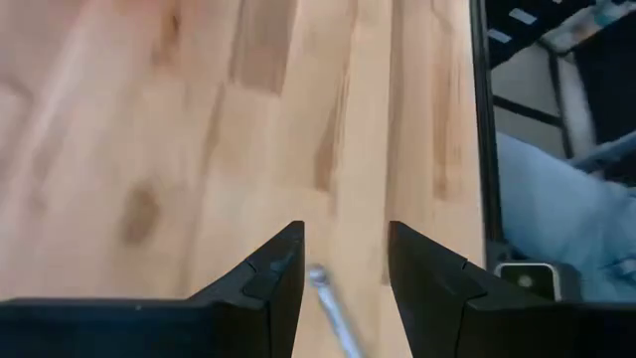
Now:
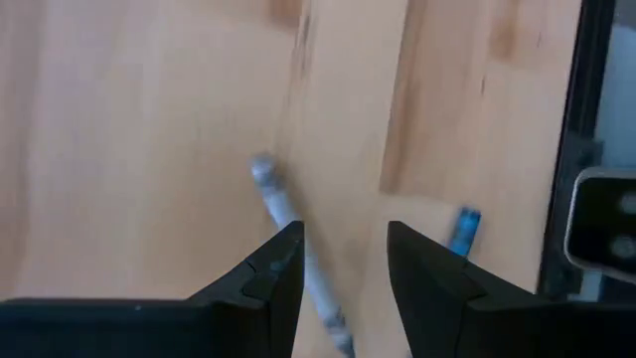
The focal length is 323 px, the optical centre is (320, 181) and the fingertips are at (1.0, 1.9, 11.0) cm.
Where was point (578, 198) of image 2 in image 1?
[501, 275]
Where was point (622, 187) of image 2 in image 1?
[520, 273]
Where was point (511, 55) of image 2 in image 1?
[446, 197]
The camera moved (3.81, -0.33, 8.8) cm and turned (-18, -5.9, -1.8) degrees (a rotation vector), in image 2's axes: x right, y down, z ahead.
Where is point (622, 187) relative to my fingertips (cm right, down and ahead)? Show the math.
Same point in image 1: (520, 273)
Lens distortion: small
Without the rotation = (520, 273) rotated by (18, 5.9, 1.8) degrees = (558, 179)
Shift in x = 558 − 622 = -64 px
Pixels from centre = 558 − 320 = 238 px
Depth = (focal length × move right − pixels from centre × move ahead) ÷ shift = (323 × 3.81 − 238 × 8.8) ÷ (-64) = (1230.63 − 2094.4) ÷ (-64) = -863.77 ÷ (-64) = 13.5 cm
Right of the camera ≈ 12.8 cm
Down from the camera ≈ 0.2 cm
Offset = (right, down, depth) − fingertips = (12.8, 0.2, 13.5) − (1.0, 1.9, 11.0) = (11.8, -1.7, 2.5) cm
Between the fingers? no
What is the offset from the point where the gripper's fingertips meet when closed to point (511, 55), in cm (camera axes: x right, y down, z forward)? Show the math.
Same point in image 1: (446, 197)
Lens distortion: small
Without the rotation = (446, 197) rotated by (18, 5.9, 1.8) degrees = (492, 97)
Shift in y = 97 − 55 = 42 px
Pixels from centre = 97 − 181 = -84 px
Depth = (focal length × move down − pixels from centre × move ahead) ÷ shift = (323 × (-0.33) − (-84) × 8.8) ÷ 42 = (-106.59 − (-739.2)) ÷ 42 = 632.61 ÷ 42 = 15.1 cm
Right of the camera = (x − centre x) × depth ÷ focal length = (511 − 320) × 15.1 ÷ 323 = 8.9 cm
Down from the camera = (y − centre y) × depth ÷ focal length = (55 − 181) × 15.1 ÷ 323 = -5.9 cm
Offset = (right, down, depth) − fingertips = (8.9, -5.9, 15.1) − (1.0, 1.9, 11.0) = (7.9, -7.8, 4.1) cm
Between the fingers? no
